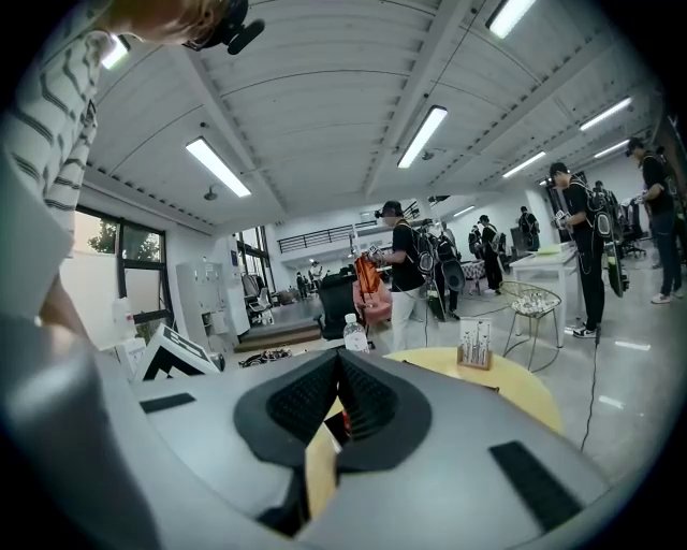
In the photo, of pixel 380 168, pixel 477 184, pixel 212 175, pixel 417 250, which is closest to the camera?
pixel 417 250

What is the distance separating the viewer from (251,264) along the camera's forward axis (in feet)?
17.027

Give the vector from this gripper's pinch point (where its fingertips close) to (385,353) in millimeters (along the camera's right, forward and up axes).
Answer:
(543, 1732, -956)

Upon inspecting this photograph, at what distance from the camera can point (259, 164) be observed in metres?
2.029

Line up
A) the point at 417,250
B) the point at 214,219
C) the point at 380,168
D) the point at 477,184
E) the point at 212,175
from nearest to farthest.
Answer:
the point at 417,250, the point at 212,175, the point at 380,168, the point at 214,219, the point at 477,184

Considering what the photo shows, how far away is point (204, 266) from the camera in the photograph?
2477 mm

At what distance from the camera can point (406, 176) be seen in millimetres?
3269

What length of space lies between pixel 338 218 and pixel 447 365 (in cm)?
481.0

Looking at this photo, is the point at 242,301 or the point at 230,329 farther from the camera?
the point at 242,301

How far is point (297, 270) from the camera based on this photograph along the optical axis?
5.392 m

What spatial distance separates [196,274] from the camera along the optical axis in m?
2.246

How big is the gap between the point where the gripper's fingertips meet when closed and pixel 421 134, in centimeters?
249.7

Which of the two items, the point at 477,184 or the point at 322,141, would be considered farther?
the point at 477,184

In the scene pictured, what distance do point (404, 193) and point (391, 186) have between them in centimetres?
38.5

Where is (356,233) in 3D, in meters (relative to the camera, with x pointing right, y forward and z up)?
(0.288, 3.159, 0.765)

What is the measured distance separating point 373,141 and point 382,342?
2998 millimetres

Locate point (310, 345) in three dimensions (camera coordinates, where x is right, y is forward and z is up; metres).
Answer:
(-0.547, 2.639, -1.268)

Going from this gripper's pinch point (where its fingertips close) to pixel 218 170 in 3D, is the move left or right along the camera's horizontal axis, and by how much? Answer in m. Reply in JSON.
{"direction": "left", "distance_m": 1.413}

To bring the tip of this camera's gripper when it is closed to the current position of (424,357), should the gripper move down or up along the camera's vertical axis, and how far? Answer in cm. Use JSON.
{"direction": "down", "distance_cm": 24.4}

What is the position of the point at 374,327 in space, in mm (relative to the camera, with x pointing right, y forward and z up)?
(571, 2810, -992)

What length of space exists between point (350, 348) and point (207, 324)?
307.8 cm

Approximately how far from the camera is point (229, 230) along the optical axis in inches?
136.38

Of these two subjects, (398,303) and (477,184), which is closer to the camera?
(398,303)

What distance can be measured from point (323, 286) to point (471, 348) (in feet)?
6.822

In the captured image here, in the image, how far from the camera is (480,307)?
224.1cm

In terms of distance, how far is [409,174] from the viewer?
3.186 meters

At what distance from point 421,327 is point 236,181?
3.342 metres
